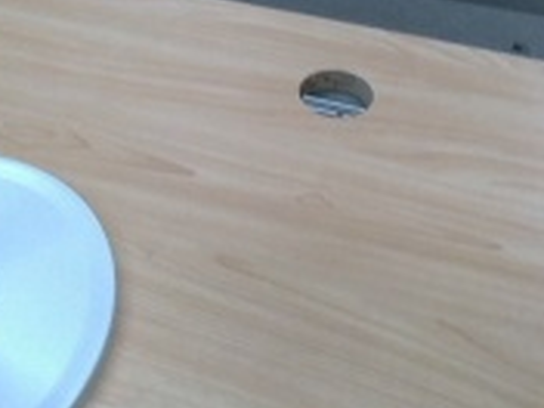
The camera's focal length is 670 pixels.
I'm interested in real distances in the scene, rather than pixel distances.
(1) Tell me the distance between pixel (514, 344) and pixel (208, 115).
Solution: 22.3 centimetres
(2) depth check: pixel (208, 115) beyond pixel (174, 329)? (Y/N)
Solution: Y
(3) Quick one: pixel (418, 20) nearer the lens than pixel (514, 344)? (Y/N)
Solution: N
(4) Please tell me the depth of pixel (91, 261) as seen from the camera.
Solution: 34.3 centimetres
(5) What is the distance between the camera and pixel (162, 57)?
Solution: 47.7 centimetres
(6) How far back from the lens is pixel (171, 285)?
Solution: 35.0 centimetres
